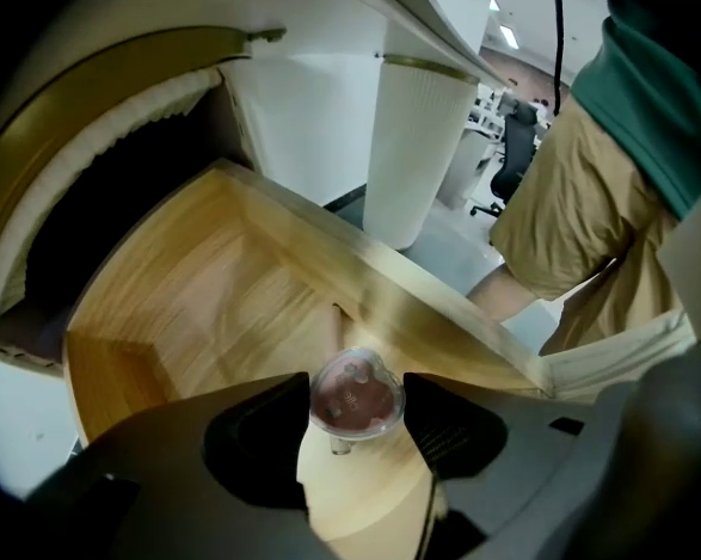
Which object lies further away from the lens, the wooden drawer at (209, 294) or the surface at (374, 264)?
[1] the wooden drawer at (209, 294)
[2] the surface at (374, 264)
1
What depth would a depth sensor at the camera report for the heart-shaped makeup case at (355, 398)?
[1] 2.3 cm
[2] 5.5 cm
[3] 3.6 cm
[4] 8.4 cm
4
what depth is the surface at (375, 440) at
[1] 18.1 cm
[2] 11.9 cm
2
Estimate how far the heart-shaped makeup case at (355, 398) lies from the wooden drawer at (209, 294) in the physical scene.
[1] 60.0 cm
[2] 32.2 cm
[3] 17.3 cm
3
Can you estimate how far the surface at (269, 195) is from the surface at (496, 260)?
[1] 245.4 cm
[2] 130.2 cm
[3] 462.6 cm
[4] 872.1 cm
2
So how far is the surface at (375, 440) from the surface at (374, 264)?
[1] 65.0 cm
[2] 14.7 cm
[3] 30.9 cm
2
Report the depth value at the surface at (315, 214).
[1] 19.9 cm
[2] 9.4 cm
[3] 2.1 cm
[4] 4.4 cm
2
